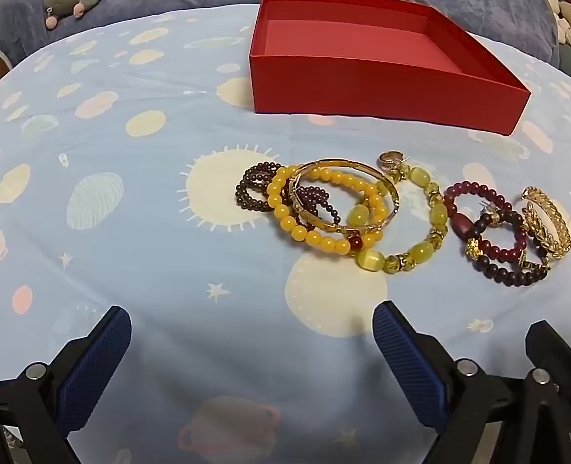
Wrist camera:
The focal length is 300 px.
(1) Is the surface at <53, 415> further back in the scene than the surface at <41, 322>? (Y/N)
Solution: N
(2) Which is the more faraway one, the surface at <294, 87> or the surface at <39, 319>?
Solution: surface at <294, 87>
(3) what's the real distance the surface at <66, 173> to the surface at <39, 319>
Report lengths in inches. Digits only.
Solution: 4.6
